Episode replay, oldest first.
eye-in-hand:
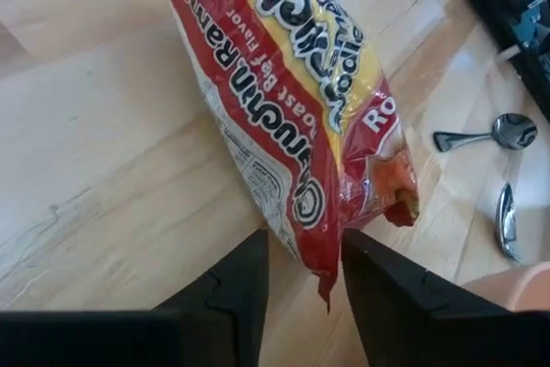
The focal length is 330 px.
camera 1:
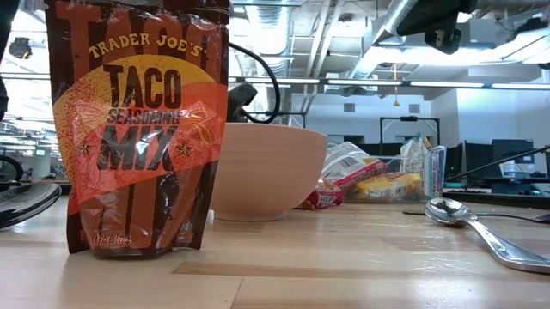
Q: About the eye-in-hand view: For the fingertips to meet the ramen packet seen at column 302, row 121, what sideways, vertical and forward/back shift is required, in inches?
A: left: 0.1, up: 1.5 and forward: 0.3
